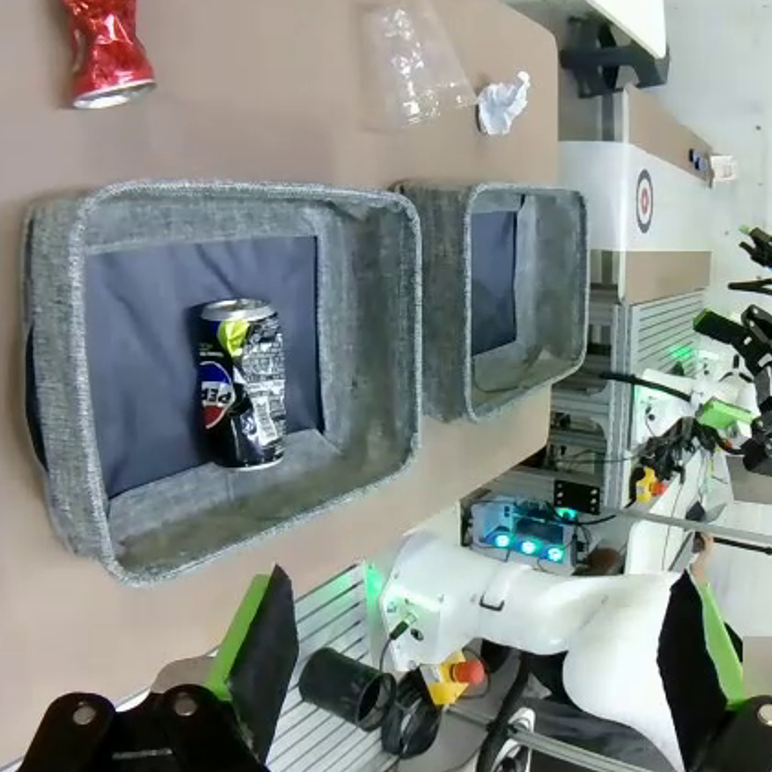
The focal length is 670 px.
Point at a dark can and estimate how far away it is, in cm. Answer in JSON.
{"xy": [242, 358], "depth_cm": 42.9}
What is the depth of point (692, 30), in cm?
267.9
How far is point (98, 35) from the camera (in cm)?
28.3
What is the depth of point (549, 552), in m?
2.368
